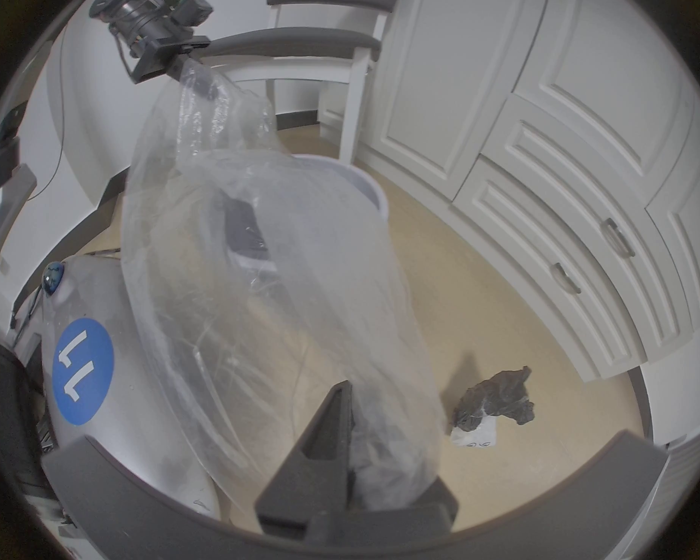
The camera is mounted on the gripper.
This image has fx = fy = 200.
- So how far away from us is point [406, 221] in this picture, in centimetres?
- 59.5 cm
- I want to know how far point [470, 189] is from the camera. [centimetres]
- 48.4 cm
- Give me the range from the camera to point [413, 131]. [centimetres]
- 52.4 cm
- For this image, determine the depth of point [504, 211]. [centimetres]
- 43.3 cm
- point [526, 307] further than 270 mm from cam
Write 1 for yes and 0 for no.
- 1
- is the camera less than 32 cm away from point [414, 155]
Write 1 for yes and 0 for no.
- 0
